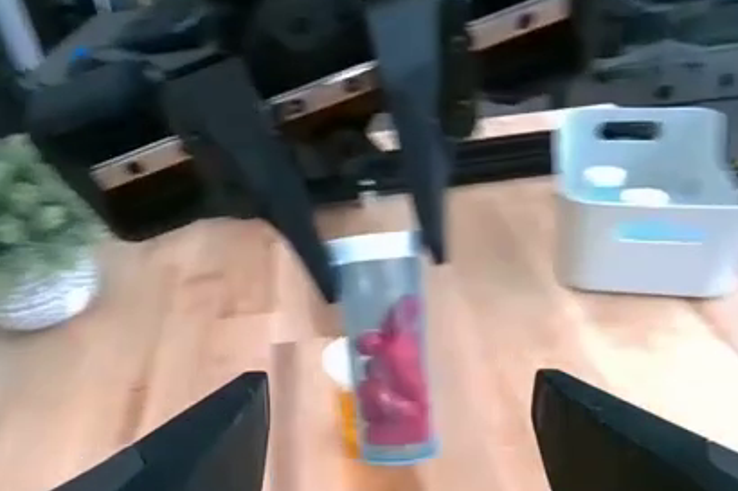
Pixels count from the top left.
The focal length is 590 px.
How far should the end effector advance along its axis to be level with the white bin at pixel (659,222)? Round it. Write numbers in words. thirty centimetres
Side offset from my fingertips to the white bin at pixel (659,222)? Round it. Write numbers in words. twenty centimetres right
